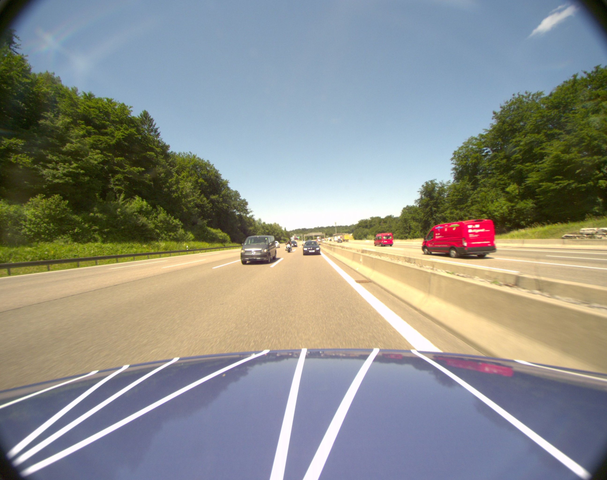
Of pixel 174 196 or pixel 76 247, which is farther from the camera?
pixel 174 196

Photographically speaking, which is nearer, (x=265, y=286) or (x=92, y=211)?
(x=265, y=286)

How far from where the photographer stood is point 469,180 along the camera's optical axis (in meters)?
58.1

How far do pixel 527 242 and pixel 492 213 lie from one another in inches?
1519

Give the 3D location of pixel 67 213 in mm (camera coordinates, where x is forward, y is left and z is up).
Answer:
(22834, 25391, 3048)

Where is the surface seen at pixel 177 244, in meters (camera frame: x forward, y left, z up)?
(35.91, 21.47, -0.42)

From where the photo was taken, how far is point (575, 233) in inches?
841

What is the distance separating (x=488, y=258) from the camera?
11.6m

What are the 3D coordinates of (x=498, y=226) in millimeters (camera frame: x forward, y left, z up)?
(10924, -9950, 817)

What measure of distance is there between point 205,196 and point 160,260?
4633 cm

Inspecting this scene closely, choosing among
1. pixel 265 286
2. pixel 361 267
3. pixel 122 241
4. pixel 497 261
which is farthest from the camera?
pixel 122 241

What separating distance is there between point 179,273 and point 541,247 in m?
18.4

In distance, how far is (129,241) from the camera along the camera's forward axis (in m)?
28.4

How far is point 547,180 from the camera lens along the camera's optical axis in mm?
28295

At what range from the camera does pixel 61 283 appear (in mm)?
9834

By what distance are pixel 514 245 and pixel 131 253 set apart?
34694 millimetres

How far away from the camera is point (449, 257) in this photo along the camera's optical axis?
50.9 feet

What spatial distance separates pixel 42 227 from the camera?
19.7 metres

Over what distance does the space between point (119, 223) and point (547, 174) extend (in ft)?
192

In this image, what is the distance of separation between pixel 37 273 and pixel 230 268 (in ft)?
43.2

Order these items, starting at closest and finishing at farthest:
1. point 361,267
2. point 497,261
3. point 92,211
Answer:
point 361,267
point 497,261
point 92,211

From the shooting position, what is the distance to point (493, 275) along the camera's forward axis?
8.43 meters

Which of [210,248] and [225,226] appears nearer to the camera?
[210,248]
